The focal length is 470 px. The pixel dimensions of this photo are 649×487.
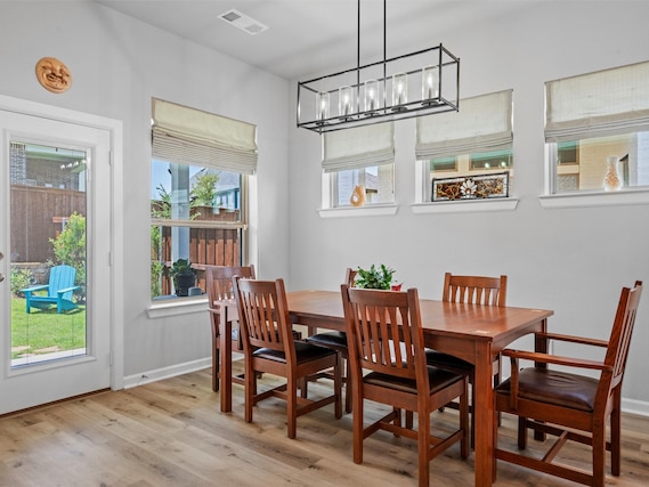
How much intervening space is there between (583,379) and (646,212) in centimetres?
153

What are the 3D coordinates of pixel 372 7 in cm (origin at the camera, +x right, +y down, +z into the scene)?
(38, -187, 368)

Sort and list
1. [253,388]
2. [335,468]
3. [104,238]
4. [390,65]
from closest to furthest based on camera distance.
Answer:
[335,468]
[253,388]
[104,238]
[390,65]

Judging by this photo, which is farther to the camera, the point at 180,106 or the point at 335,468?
the point at 180,106

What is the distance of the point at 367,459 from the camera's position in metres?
2.53

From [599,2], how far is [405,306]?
111 inches

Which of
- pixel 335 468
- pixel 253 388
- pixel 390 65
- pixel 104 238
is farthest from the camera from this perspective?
pixel 390 65

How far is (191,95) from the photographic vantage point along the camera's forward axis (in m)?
4.32

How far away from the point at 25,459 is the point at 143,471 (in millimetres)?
702

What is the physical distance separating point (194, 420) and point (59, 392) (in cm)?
111

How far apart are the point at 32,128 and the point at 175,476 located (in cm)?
251

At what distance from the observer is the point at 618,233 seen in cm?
325

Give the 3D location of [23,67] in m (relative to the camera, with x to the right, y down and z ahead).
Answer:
(-2.06, -1.20, 3.25)

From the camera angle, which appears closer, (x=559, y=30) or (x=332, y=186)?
(x=559, y=30)

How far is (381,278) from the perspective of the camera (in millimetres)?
2946

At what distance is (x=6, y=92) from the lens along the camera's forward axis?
3163 mm

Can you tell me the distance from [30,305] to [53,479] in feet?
4.53

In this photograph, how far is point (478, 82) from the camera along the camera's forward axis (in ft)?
12.8

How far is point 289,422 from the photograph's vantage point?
2.82 meters

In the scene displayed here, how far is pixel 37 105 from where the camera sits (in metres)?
3.31

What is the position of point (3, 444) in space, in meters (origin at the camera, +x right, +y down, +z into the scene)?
(-1.85, 1.16, 2.76)

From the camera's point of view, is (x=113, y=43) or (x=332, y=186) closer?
(x=113, y=43)

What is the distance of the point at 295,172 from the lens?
526cm
